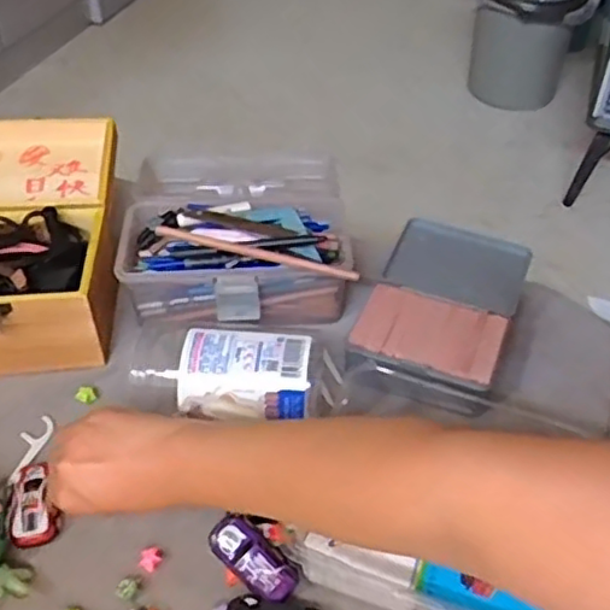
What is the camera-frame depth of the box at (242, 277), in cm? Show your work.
Edge pixels: (114, 262), (354, 262)
Physical size parallel to the image plane ≈ 22.8 cm
Apparent size = 354 - 114 = 240 px
Focal length ≈ 730 px
Distance from the camera = focal length × physical size / apparent size = 730 × 22.8 / 240 = 69.3 cm
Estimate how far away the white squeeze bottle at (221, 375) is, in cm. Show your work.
Edge pixels: (131, 369), (309, 369)
Physical size parallel to the image plane ≈ 13.1 cm
Apparent size = 309 - 131 = 178 px
Distance from the camera = focal length × physical size / apparent size = 730 × 13.1 / 178 = 53.7 cm
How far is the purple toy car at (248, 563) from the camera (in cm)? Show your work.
Edge pixels: (218, 522), (289, 597)
Physical size parallel to the image plane ≈ 6.6 cm
Apparent size = √((289 - 218)² + (597 - 522)²) = 103 px
Distance from the camera = focal length × physical size / apparent size = 730 × 6.6 / 103 = 46.8 cm
